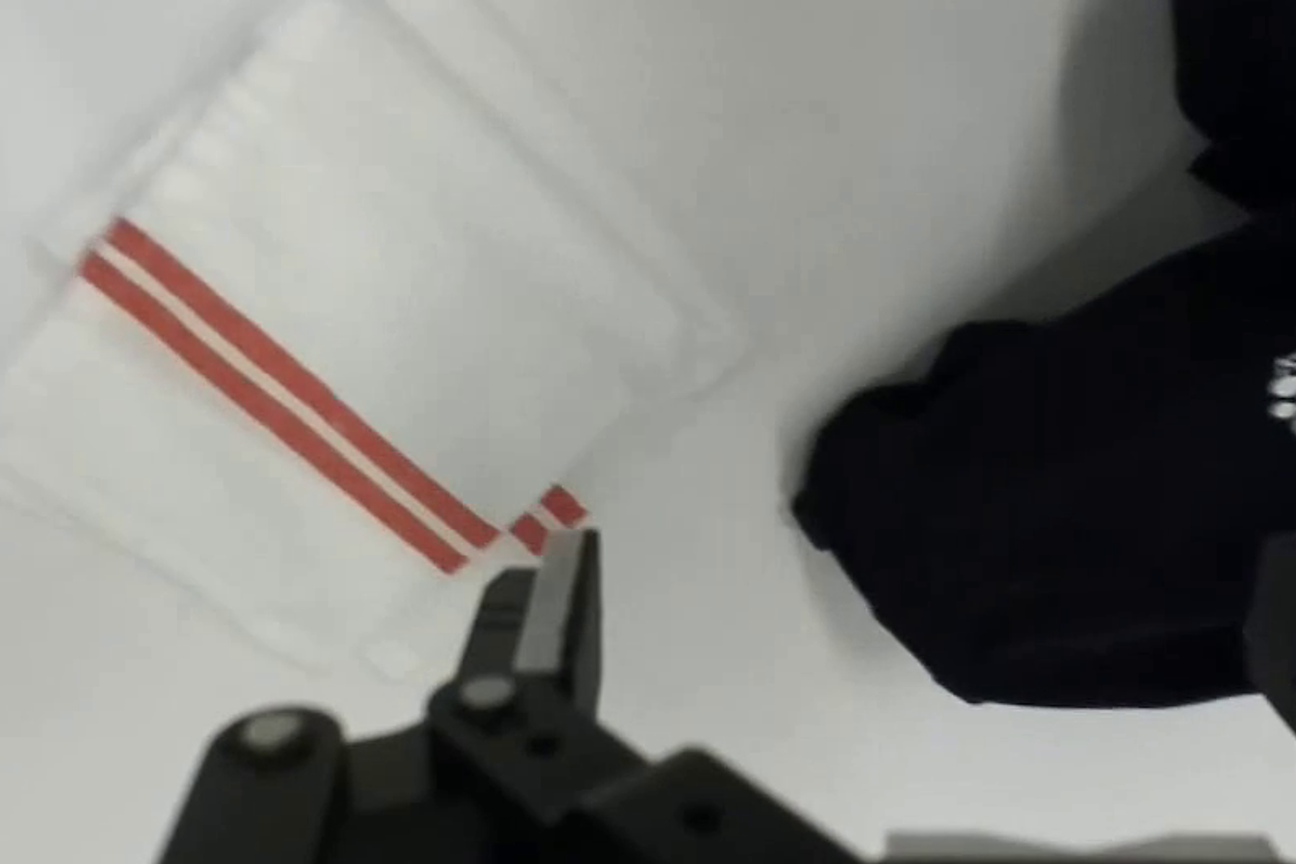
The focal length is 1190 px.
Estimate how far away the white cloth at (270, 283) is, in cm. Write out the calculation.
True span ≈ 14.7 cm
Endpoints: (140, 148), (503, 526)
Span in the image = √((503 − 140)² + (526 − 148)²) = 524 px
Depth = focal length × true span / span in the image = 1190 × 14.7 / 524 = 33.4 cm
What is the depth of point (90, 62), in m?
0.307
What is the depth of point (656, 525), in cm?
38.2
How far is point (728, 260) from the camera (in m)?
0.344
